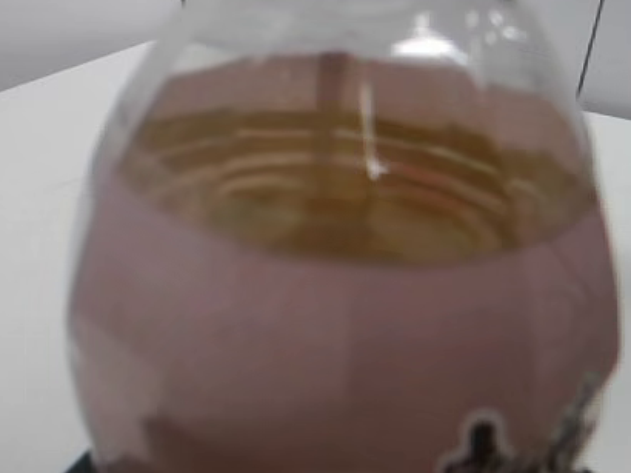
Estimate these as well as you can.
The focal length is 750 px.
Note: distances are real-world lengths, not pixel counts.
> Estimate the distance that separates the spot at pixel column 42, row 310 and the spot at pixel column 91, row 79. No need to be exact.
0.32 m
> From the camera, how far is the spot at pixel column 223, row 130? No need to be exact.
0.38 m
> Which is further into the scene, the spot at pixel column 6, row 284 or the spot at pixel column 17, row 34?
the spot at pixel column 17, row 34
